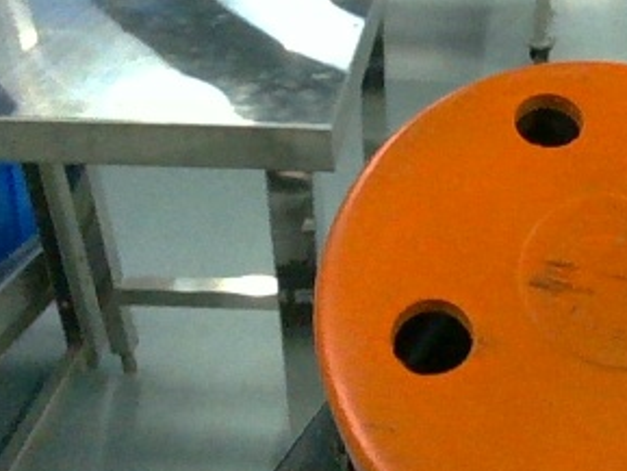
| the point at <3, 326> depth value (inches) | 56 |
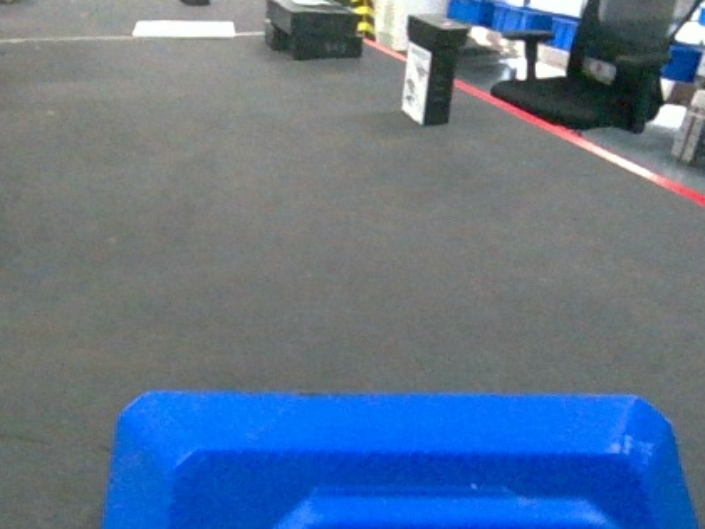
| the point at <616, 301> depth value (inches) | 22 |
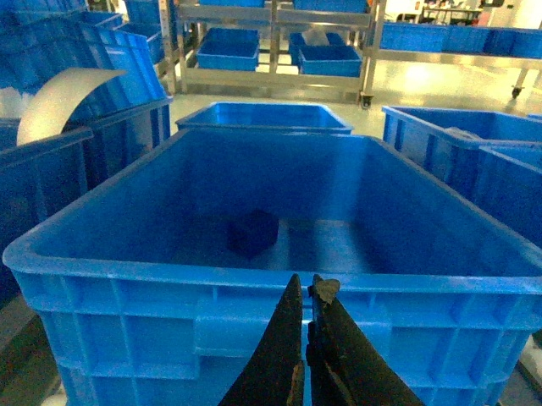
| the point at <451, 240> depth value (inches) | 12 |
